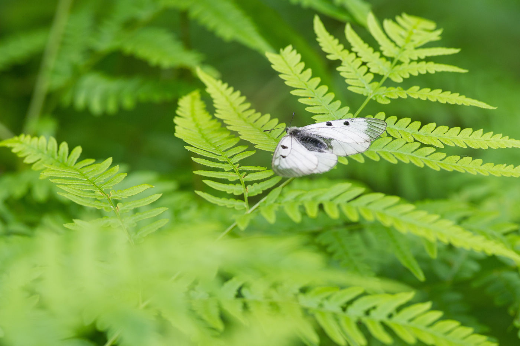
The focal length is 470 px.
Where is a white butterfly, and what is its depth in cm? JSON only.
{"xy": [323, 145], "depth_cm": 23.6}
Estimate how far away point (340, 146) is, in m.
0.232
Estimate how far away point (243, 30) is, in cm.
31.9
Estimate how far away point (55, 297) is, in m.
0.152
